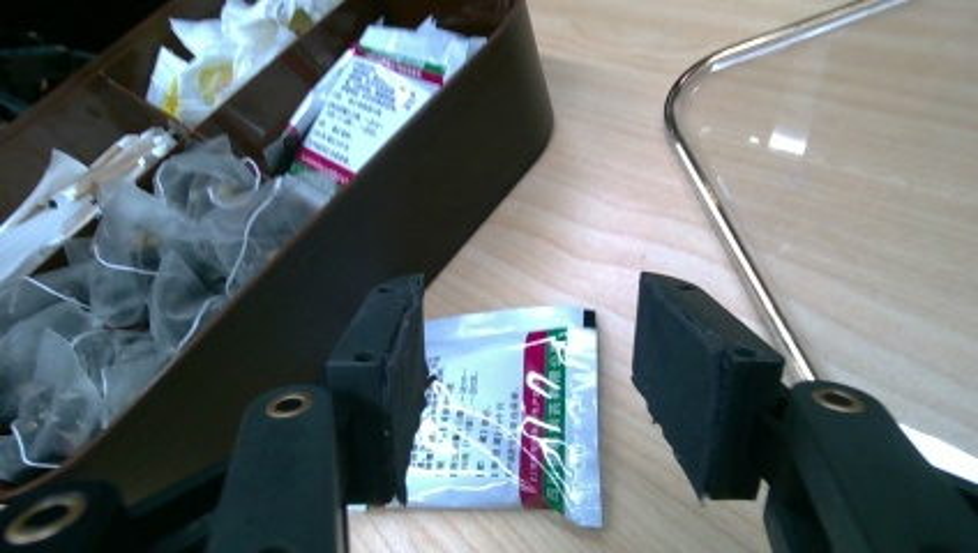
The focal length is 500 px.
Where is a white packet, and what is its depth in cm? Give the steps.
Position in the image: (508, 425)
Endpoints: (503, 509), (526, 307)
Size in pixels = sqrt((526 - 503)^2 + (509 - 307)^2) = 203 px
True size ≈ 6.5 cm
Distance from the camera = focal length * true size / size in pixels = 500 * 6.5 / 203 = 16.0 cm
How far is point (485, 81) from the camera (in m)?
0.179
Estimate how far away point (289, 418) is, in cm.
6.4
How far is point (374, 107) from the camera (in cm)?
19.5
